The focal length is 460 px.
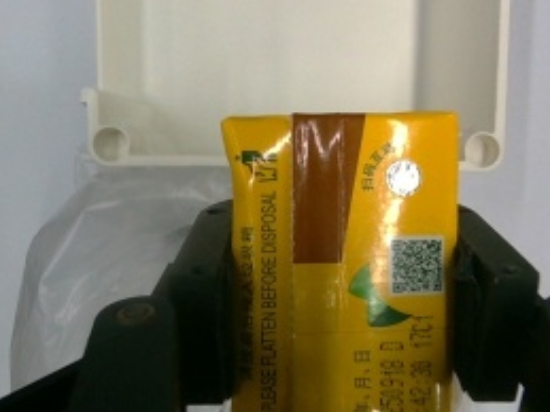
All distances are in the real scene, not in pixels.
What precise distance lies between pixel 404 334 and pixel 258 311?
0.025m

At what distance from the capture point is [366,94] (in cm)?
28.5

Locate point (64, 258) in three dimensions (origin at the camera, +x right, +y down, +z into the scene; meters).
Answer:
(-0.100, 0.025, 0.228)

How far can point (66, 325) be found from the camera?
23.2 cm

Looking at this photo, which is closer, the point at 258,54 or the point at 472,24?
the point at 472,24

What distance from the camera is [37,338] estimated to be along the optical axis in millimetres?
231

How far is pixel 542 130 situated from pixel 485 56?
0.334 ft

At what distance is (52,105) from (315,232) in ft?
0.886

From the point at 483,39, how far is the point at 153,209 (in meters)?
0.179

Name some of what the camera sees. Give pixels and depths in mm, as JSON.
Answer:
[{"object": "yellow juice carton", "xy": [340, 285], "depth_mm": 76}]

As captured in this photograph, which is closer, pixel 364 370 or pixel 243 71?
pixel 364 370

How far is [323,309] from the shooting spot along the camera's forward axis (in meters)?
0.076

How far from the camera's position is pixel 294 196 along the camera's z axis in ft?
0.258

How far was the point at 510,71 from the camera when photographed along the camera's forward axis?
0.931ft

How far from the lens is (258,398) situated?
8.1 cm

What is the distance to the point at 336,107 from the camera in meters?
0.285

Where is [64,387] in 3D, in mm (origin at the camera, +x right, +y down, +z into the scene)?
(-29, 26, 66)
